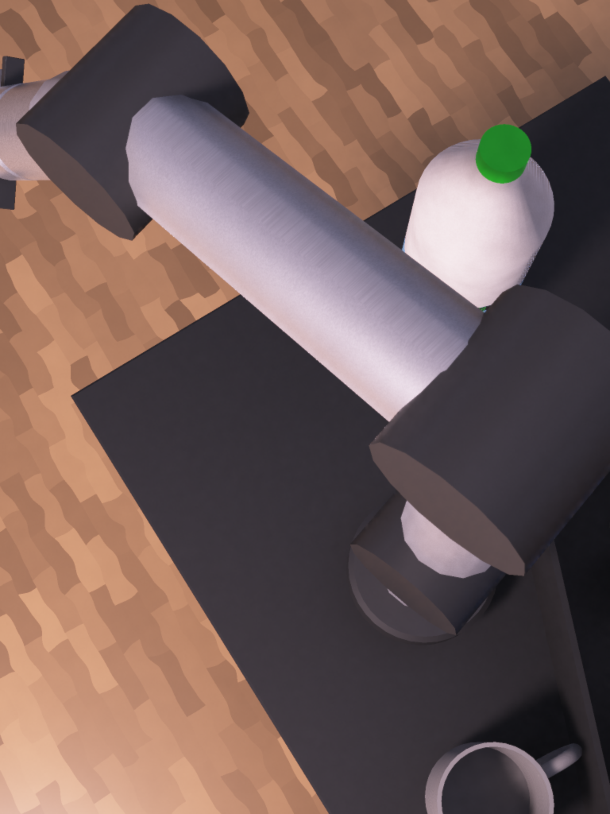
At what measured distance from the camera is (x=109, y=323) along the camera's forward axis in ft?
5.577

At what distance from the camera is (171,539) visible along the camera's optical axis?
3.286 feet

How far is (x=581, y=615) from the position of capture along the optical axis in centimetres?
98.9

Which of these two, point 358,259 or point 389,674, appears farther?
point 389,674

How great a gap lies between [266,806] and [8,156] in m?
0.998

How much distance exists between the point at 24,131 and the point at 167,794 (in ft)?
3.484

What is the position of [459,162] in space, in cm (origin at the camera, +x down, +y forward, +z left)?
(-14.8, 78.8, -9.4)

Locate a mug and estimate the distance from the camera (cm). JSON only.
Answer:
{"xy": [495, 780], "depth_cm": 95.7}

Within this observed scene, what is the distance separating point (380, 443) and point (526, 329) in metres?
0.076

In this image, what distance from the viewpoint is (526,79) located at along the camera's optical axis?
1798 millimetres

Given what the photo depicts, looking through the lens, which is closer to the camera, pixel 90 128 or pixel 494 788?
pixel 90 128

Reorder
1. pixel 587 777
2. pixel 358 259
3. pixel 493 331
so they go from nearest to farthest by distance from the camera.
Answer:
pixel 493 331 → pixel 358 259 → pixel 587 777

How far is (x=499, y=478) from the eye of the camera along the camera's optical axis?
1.692ft

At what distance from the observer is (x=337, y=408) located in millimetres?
1030

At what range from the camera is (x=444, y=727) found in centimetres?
97.0

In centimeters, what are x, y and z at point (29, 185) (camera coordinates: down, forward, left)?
(-29.7, 174.6, 36.9)

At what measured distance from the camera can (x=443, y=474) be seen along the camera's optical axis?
0.516 m

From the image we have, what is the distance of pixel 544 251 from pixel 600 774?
1.369 ft
